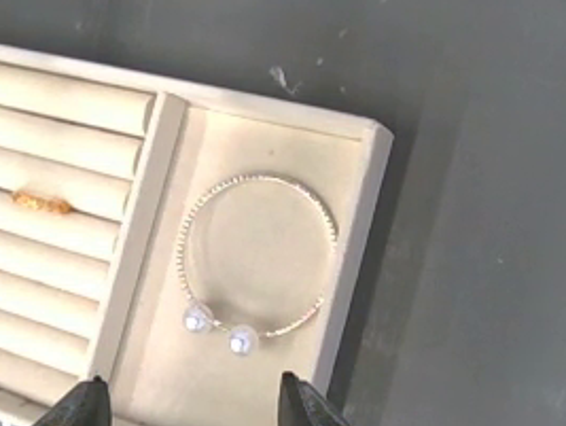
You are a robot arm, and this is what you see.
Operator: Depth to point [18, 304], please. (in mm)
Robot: 310 millimetres
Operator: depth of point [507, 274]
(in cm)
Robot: 27.5 centimetres
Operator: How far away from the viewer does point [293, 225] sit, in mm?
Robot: 291 millimetres
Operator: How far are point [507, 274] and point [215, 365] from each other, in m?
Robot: 0.105 metres
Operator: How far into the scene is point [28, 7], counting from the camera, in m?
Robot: 0.331 metres
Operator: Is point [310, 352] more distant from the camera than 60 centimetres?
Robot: no
